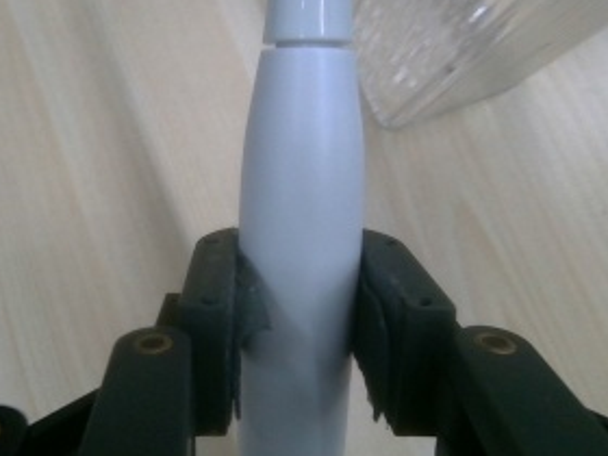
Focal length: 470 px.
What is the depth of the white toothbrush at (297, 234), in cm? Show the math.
True size: about 2.3 cm
Edge pixels: (239, 234), (361, 234)
Size in the image = 361 - 239 = 122 px
Depth = focal length * true size / size in the image = 470 * 2.3 / 122 = 8.9 cm
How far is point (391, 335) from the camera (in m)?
0.077
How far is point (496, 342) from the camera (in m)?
0.070
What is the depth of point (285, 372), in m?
0.092
